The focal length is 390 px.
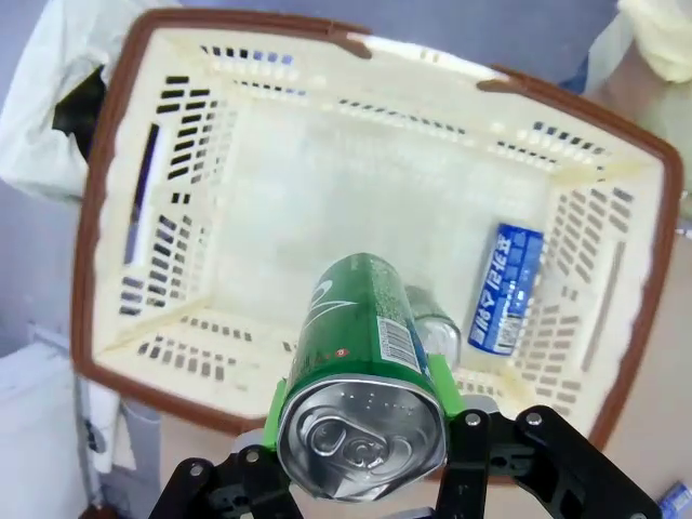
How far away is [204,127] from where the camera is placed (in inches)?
12.96

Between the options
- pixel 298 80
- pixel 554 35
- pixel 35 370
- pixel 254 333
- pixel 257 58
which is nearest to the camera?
pixel 257 58

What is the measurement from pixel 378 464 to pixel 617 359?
0.718 ft

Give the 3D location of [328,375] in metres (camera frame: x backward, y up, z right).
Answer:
(-0.102, -0.029, -0.005)

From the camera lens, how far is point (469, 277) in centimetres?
41.1

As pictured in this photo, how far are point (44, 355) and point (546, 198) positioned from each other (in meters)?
1.872

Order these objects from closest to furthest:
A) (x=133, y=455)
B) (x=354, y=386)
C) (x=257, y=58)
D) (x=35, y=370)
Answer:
(x=354, y=386)
(x=257, y=58)
(x=35, y=370)
(x=133, y=455)

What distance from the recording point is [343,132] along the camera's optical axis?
0.394 m

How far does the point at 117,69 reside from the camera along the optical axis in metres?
0.204

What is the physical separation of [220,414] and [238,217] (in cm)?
23.6

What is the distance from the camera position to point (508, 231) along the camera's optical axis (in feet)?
1.196

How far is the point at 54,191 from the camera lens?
0.665 meters

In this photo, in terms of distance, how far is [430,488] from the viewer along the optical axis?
1.482ft

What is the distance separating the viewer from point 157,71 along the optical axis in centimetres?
22.5

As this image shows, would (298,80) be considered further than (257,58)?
Yes

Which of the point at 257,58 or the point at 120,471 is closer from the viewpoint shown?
the point at 257,58

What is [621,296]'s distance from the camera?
237 mm

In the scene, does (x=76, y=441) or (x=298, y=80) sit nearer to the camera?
(x=298, y=80)

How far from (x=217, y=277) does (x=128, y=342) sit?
15.3 centimetres

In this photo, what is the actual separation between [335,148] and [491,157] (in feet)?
0.549

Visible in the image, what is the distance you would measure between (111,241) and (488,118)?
286 mm

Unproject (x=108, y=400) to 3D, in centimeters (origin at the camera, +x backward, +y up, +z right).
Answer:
(-134.0, -55.4, -97.9)

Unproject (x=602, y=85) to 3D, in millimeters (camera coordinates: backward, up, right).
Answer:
(-390, 231, 329)
